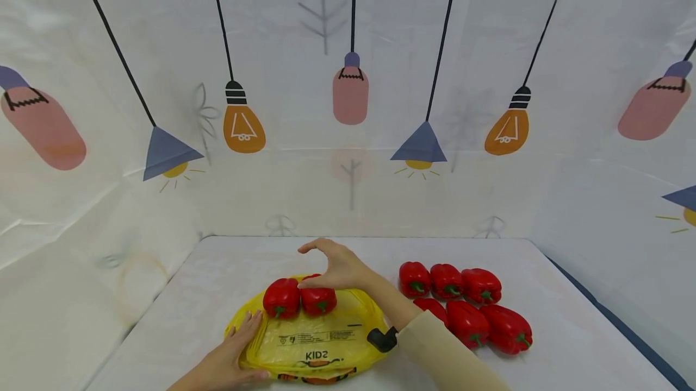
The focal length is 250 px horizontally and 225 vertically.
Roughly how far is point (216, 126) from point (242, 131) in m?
0.071

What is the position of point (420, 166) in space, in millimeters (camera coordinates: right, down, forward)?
(182, -87, 628)

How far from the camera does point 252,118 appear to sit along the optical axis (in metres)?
0.555

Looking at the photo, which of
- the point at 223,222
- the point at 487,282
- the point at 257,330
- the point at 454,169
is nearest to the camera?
the point at 257,330

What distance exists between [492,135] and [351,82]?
35.5cm

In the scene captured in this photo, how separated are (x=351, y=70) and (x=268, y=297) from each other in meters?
0.543

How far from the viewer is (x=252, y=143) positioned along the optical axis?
1.926ft

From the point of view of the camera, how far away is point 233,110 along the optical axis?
0.548m

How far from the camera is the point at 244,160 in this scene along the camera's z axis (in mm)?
621

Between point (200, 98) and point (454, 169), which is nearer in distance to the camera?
point (200, 98)

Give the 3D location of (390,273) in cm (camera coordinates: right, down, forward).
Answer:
(11.1, 22.4, 65.2)

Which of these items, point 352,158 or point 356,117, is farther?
point 352,158

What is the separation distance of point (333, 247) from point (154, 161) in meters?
0.444

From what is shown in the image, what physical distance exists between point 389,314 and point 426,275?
0.715 ft

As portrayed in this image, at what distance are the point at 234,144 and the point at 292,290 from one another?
395mm

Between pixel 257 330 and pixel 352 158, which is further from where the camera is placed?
pixel 352 158

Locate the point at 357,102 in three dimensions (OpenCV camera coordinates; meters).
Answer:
(0.020, -0.228, 0.540)

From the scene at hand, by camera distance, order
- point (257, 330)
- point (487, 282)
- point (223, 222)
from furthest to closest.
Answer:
point (223, 222) → point (487, 282) → point (257, 330)

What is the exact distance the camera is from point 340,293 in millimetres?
582

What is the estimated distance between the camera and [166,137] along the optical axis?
544mm

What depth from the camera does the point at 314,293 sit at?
0.501 meters

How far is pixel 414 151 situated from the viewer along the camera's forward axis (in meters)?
0.608

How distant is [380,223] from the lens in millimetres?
742
